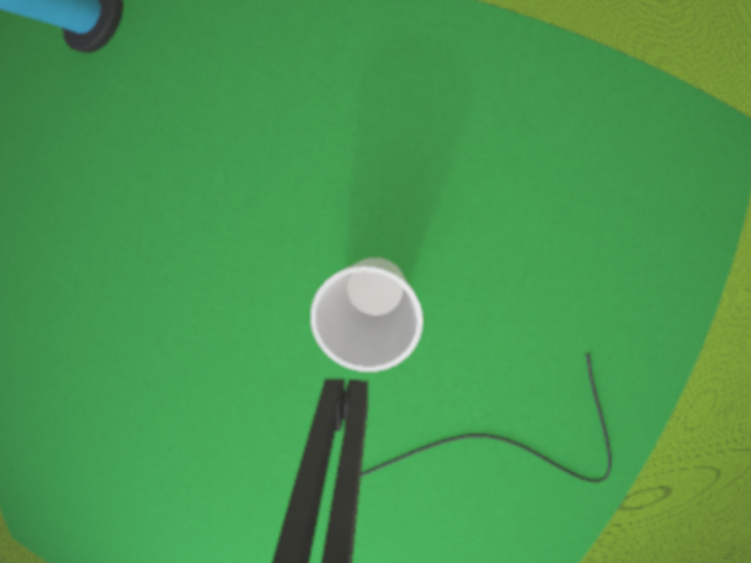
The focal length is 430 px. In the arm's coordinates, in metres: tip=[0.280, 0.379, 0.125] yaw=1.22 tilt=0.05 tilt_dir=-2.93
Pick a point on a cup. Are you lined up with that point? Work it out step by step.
Cup: at (366, 316)
Where the gripper would land: (380, 271)
Offset right in the picture ≈ -0.019 m
Offset up in the picture ≈ -0.069 m
Picture right, in the arm's axes = (cos(yaw), sin(yaw)) = (cos(1.22), sin(1.22)) = (0.344, 0.939)
Picture up, in the arm's axes = (-sin(yaw), cos(yaw)) = (-0.939, 0.344)
Move = offset right × picture right + offset up × picture up = -0.019 × (0.344, 0.939) + (-0.069) × (-0.939, 0.344) = (0.058, -0.042) m
New position = tip + move = (0.280, 0.379) + (0.058, -0.042) = (0.338, 0.337) m
Distance to move = √(0.058² + (-0.042)²) = 0.072 m
Lined up (within 0.02 m)? 0.072 ≥ 0.02, so no
